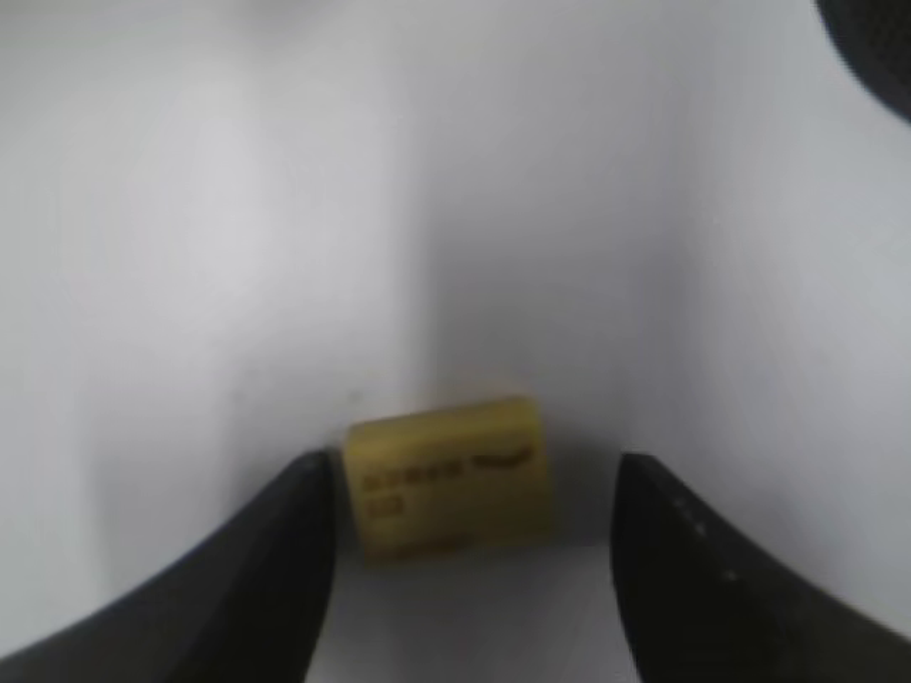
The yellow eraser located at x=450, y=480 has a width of 2 cm.
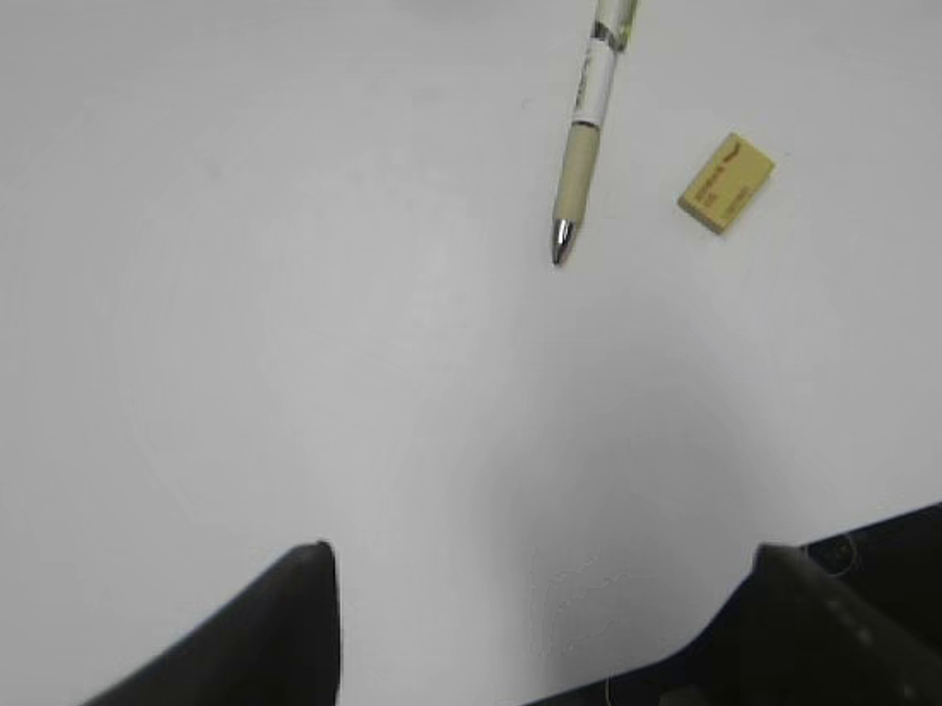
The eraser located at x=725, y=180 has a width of 2 cm.
